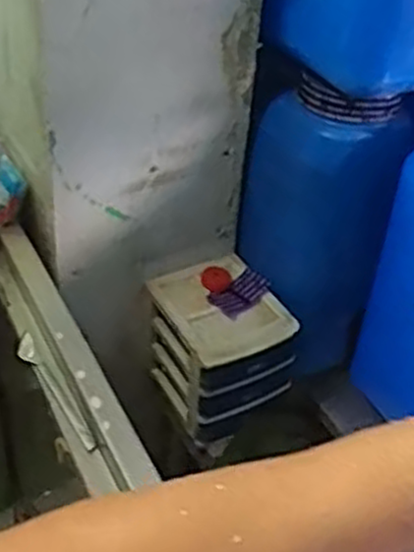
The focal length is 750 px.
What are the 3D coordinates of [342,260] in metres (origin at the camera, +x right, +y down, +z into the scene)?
(0.173, -0.021, 0.946)

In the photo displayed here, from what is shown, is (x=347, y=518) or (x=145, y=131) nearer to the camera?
(x=347, y=518)

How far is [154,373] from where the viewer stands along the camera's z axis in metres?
1.053

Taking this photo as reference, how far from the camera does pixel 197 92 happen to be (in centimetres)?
85.1

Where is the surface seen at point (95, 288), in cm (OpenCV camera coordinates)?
(-13.8, 1.4, 95.2)

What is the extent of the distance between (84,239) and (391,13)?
0.436 m

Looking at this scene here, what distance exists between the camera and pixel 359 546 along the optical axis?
32.3 cm

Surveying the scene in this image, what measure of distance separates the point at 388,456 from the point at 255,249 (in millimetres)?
692

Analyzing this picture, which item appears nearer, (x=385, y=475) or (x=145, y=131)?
(x=385, y=475)

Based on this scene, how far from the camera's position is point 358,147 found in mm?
857

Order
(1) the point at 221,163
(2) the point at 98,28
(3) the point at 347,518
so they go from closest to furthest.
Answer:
1. (3) the point at 347,518
2. (2) the point at 98,28
3. (1) the point at 221,163

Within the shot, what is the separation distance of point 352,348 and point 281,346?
0.161 metres

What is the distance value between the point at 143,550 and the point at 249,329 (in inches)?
25.15

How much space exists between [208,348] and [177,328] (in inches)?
2.41

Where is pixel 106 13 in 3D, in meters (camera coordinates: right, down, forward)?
(-0.102, -0.265, 0.738)

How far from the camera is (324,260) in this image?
0.943m

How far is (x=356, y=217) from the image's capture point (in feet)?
2.996

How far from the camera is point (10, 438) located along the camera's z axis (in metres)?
1.042

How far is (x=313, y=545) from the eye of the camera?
0.318m

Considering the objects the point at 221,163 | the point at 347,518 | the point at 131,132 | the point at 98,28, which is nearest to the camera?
the point at 347,518

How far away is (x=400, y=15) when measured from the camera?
2.406ft

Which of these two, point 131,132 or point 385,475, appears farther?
point 131,132

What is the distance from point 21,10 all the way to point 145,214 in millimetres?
278
